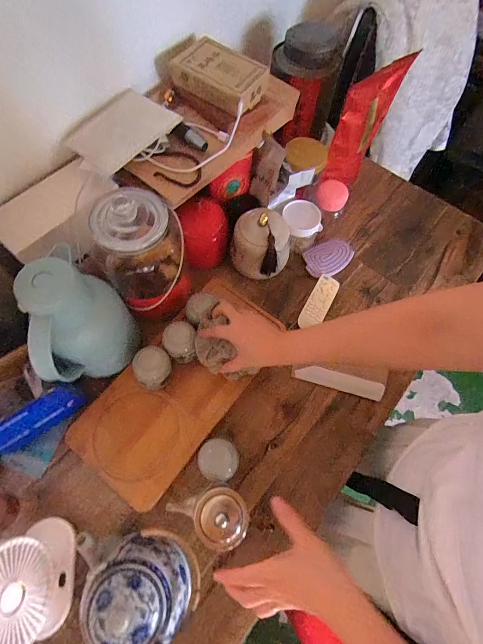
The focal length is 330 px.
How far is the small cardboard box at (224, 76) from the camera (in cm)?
58.5
